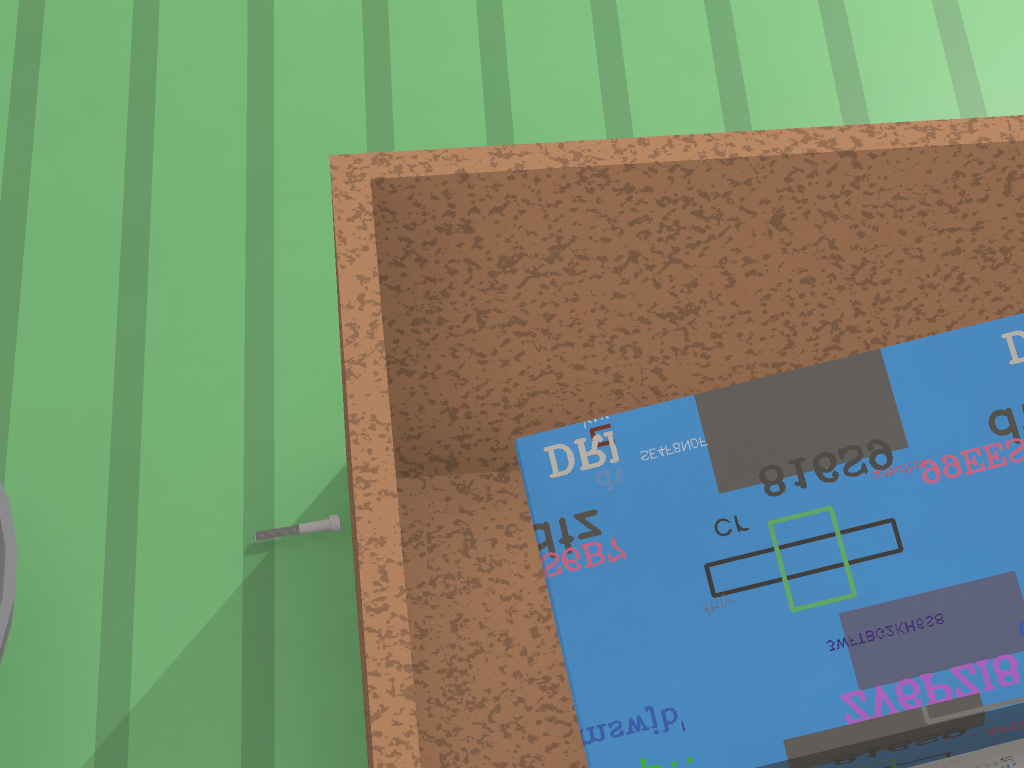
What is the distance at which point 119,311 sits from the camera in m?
0.880

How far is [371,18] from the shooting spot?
3.206 ft

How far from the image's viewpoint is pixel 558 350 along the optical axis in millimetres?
798

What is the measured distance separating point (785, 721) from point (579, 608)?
0.056 m

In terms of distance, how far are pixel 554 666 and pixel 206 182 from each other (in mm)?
225

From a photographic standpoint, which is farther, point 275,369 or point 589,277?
point 275,369

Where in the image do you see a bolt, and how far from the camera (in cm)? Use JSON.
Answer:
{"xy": [301, 528], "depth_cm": 81.6}

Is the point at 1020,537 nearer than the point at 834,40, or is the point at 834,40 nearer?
the point at 1020,537

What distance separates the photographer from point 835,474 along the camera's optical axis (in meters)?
0.694

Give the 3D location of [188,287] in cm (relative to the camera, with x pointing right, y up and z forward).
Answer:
(-10.0, 3.0, 88.8)

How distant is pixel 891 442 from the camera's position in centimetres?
69.5

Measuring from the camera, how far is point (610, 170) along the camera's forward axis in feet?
2.462

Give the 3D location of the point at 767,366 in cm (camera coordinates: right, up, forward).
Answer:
(7.2, 0.5, 81.0)

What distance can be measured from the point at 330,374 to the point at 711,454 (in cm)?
19.3

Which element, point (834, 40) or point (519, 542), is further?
point (834, 40)

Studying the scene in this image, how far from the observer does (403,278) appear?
2.533 feet

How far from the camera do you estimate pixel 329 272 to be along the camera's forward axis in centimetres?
89.3

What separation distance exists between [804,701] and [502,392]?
0.550 ft
